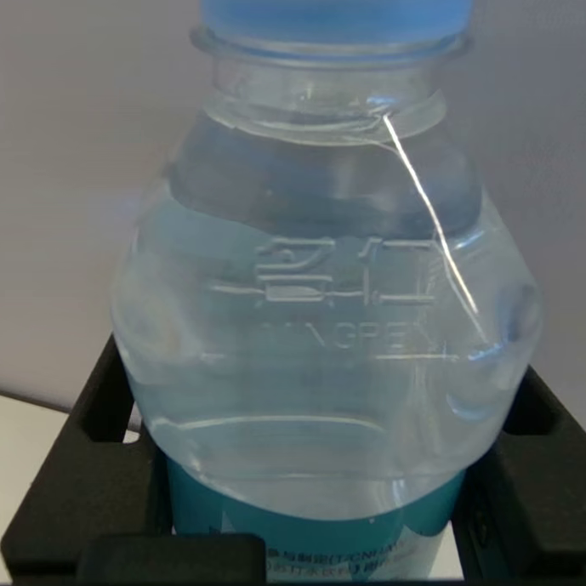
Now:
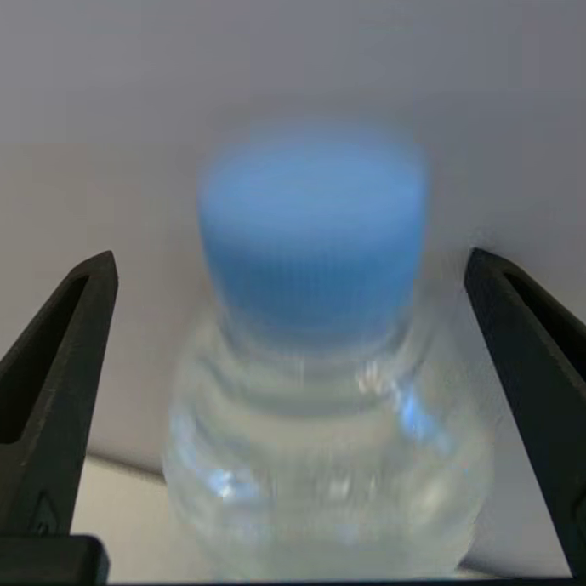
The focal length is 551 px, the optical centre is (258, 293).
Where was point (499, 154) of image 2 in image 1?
out of view
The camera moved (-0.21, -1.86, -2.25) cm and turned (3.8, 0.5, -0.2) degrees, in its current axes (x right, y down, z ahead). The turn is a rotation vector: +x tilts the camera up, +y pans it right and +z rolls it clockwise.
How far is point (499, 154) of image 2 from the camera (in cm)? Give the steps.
Same point in image 1: out of view, so can't triangulate
Depth by eye ≈ 10.7 cm
